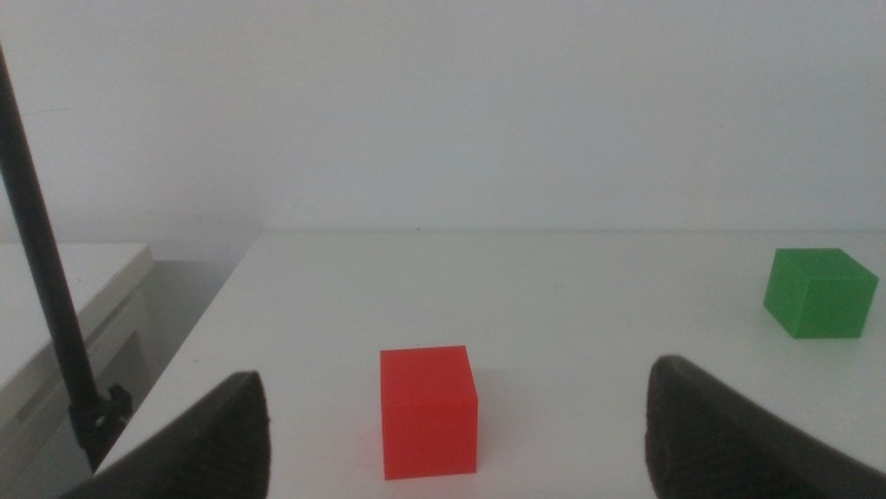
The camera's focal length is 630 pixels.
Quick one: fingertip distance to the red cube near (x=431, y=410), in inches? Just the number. 8.8
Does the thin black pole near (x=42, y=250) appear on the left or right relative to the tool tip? left
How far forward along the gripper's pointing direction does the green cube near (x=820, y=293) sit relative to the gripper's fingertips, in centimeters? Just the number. 32.2
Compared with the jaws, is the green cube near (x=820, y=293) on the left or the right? right
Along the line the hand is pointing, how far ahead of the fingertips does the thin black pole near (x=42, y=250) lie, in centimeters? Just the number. 31.0
